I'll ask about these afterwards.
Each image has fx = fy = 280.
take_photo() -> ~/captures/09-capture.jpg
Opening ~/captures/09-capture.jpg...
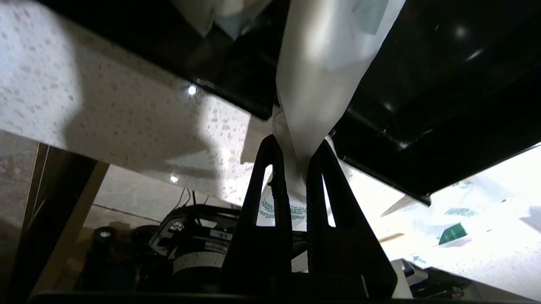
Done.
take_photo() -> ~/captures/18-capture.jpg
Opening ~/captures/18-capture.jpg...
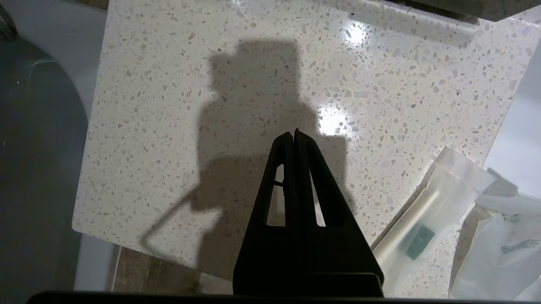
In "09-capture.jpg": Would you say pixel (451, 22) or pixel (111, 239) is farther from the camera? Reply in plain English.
Given pixel (451, 22) and pixel (111, 239), the farther one from the lens is pixel (111, 239).
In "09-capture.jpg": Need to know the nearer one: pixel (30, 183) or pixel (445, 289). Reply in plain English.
Of pixel (30, 183) and pixel (445, 289), nearest the camera position is pixel (30, 183).
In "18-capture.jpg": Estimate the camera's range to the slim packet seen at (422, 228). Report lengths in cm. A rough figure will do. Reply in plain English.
The range from the camera to the slim packet seen at (422, 228) is 22 centimetres.
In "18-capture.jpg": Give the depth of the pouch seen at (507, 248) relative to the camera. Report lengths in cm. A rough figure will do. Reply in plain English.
The pouch seen at (507, 248) is at a depth of 20 centimetres.
